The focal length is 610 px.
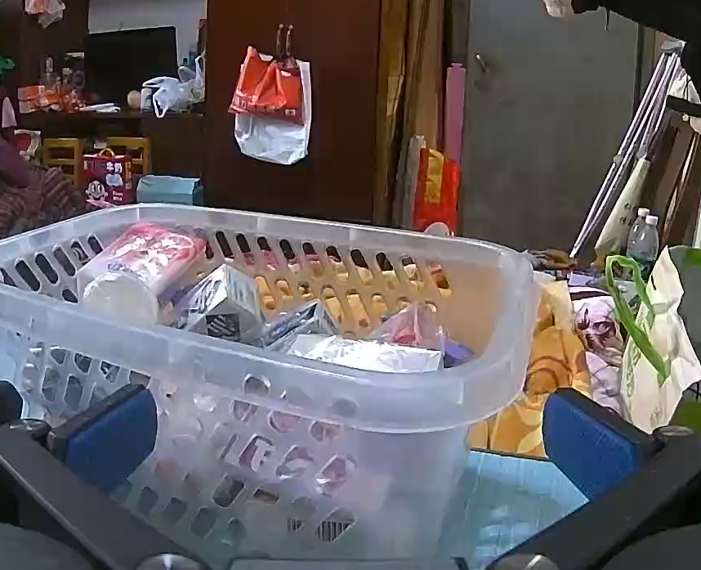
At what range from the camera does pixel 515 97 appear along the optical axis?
2526 millimetres

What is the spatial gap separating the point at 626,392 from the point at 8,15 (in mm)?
3364

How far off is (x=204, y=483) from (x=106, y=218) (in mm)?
222

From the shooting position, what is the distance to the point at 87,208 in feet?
5.300

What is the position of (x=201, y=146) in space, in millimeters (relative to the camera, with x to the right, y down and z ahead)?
(-672, -615, 2630)

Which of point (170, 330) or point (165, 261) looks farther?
point (165, 261)

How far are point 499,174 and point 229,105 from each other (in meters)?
1.237

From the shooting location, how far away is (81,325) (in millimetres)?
225

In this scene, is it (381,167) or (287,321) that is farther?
(381,167)

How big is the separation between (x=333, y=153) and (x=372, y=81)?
340 millimetres

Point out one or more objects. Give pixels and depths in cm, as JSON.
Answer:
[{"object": "basket", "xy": [243, 355], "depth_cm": 20.0}]

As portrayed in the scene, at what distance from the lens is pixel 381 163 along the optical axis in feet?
8.227

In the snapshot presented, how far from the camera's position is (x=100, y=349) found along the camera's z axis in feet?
0.727

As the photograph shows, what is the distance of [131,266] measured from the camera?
35.4 cm

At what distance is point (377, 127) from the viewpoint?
243.1 cm

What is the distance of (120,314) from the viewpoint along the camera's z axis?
0.953 ft

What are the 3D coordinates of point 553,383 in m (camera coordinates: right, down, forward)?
(0.333, 0.164, 0.955)

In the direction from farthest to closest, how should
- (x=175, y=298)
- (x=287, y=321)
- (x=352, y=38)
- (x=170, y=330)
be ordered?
(x=352, y=38), (x=175, y=298), (x=287, y=321), (x=170, y=330)
